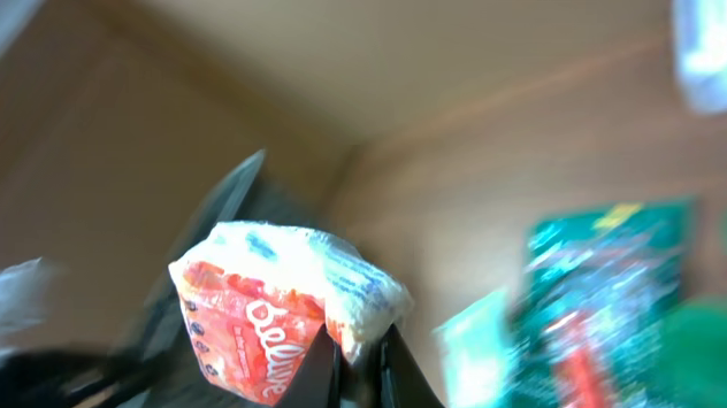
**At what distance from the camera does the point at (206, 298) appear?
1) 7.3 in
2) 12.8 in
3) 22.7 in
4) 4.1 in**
4

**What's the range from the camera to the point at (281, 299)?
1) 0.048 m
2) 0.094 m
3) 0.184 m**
2

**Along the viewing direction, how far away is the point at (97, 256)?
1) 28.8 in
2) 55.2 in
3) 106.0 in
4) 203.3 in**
1

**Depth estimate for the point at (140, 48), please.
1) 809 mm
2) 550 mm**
1

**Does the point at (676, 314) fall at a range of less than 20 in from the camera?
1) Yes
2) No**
1

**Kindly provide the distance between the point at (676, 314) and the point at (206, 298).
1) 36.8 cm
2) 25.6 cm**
1

